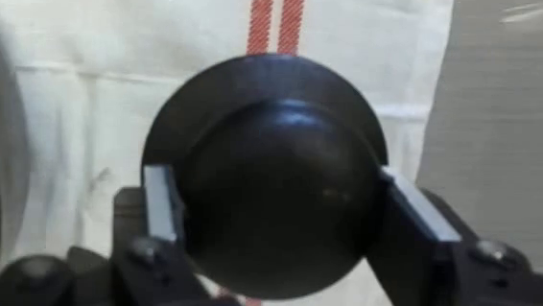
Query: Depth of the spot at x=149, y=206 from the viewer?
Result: Around 14.3 centimetres.
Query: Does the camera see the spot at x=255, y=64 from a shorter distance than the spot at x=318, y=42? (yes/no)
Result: Yes.
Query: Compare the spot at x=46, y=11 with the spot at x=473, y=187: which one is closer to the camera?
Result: The spot at x=46, y=11, it seems.
